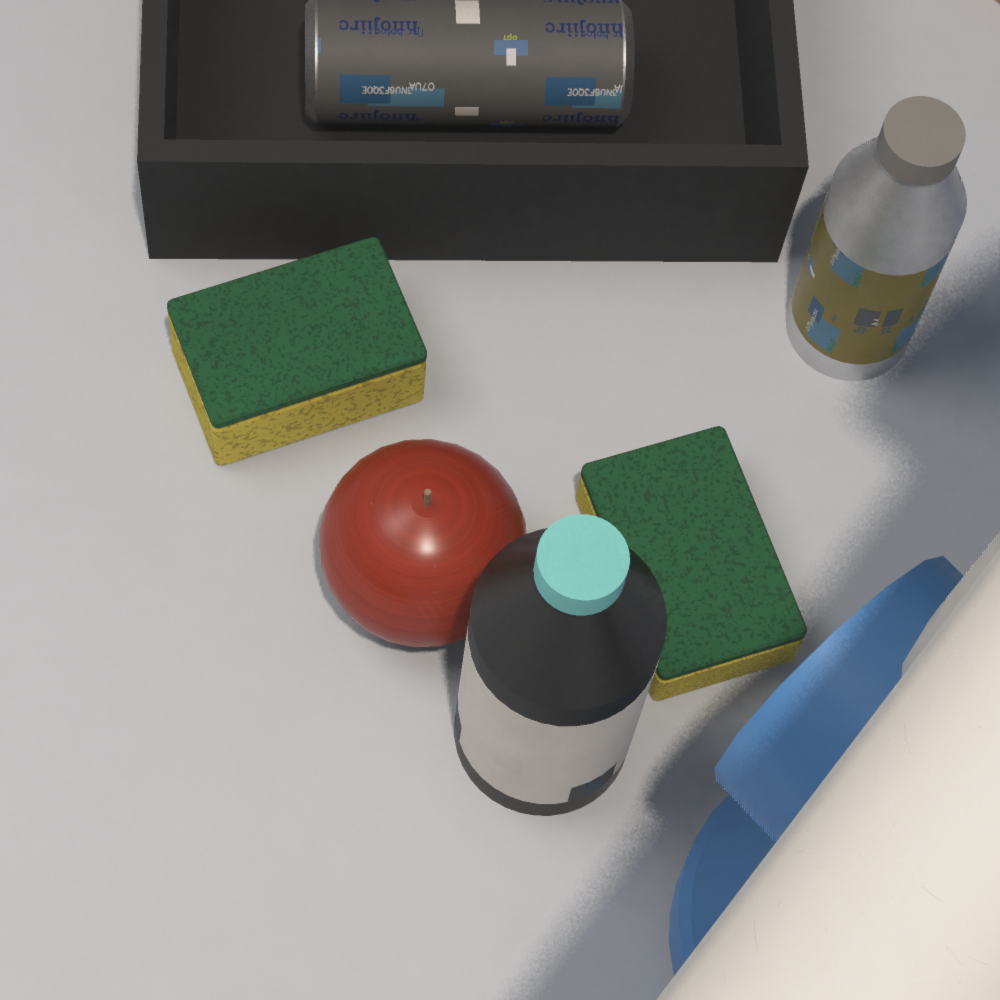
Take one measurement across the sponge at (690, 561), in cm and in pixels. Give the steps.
Actual size ≈ 9.6 cm
Edge pixels: (646, 446), (734, 677)
Size in pixels = √((734 − 646)² + (677 − 446)²) = 247 px
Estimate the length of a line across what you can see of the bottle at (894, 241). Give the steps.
Actual size ≈ 5.1 cm
Edge pixels: (819, 215), (945, 260)
Size in pixels = √((945 − 819)² + (260 − 215)²) = 134 px
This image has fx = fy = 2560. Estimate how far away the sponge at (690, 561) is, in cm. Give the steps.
Depth = focal length × actual size / size in pixels = 2560 × 9.6 / 247 = 99.5 cm
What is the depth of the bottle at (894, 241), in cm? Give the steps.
Depth = focal length × actual size / size in pixels = 2560 × 5.1 / 134 = 97.4 cm
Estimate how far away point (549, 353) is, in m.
1.040
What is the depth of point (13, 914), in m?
0.931
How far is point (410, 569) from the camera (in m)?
0.925
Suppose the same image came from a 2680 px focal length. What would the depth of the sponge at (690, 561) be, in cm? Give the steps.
Depth = focal length × actual size / size in pixels = 2680 × 9.6 / 247 = 104.2 cm
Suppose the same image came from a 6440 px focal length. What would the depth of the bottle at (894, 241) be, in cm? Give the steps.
Depth = focal length × actual size / size in pixels = 6440 × 5.1 / 134 = 245.1 cm
